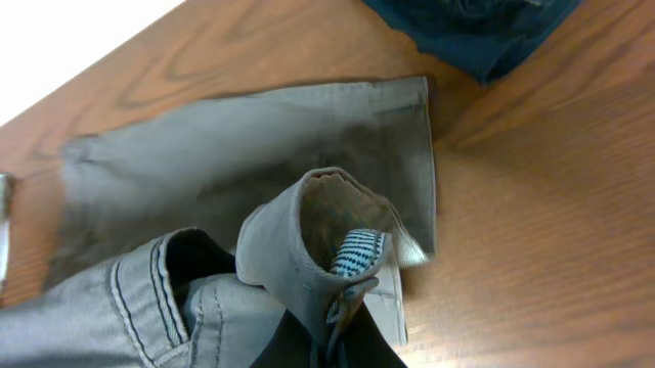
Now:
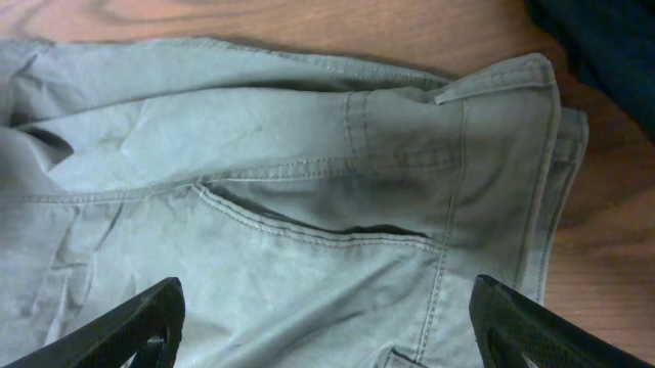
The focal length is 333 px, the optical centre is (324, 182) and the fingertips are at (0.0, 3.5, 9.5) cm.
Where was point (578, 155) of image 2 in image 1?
[424, 99]
